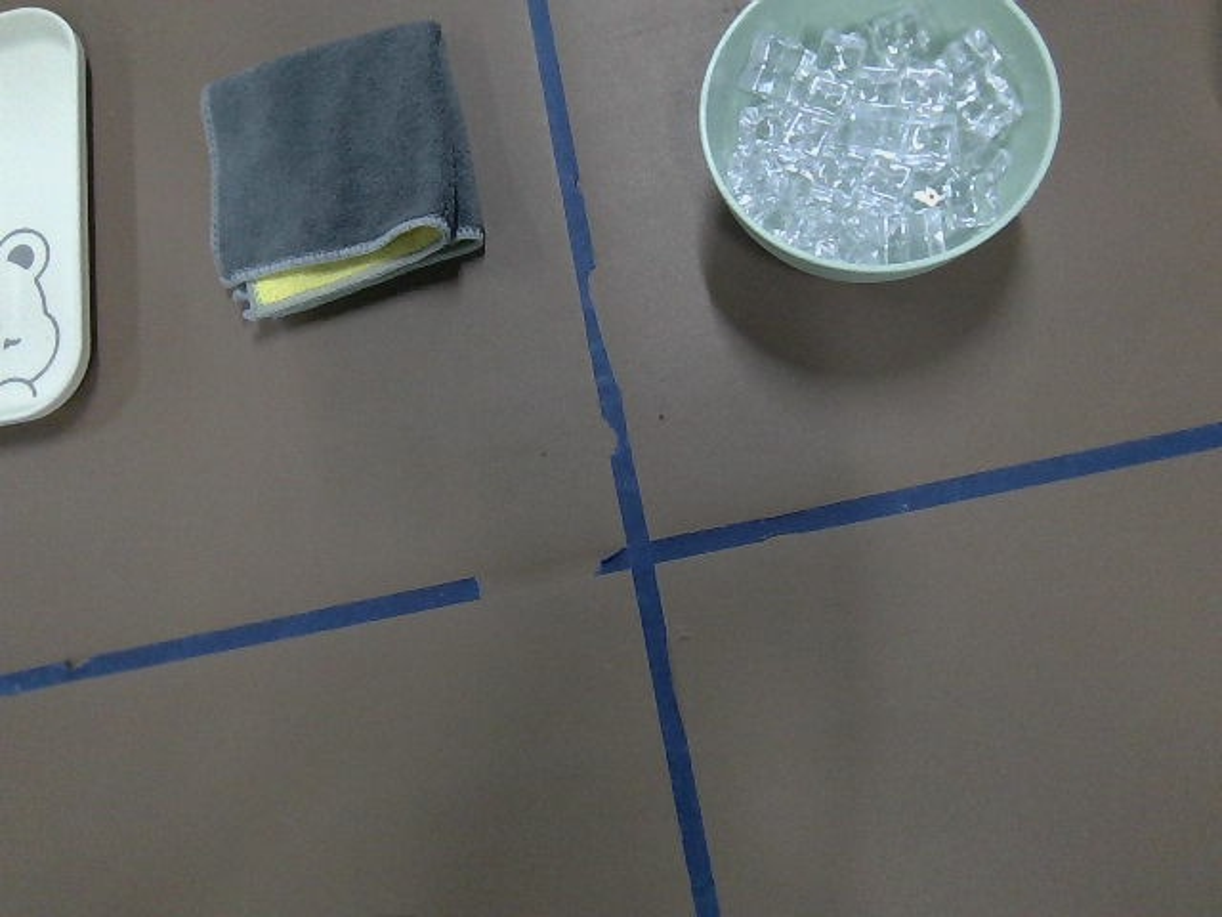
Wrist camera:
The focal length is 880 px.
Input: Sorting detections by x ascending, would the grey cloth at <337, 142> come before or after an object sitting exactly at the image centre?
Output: Before
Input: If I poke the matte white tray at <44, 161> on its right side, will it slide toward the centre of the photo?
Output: No
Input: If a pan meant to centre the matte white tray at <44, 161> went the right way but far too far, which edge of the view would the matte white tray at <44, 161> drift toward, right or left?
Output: Right
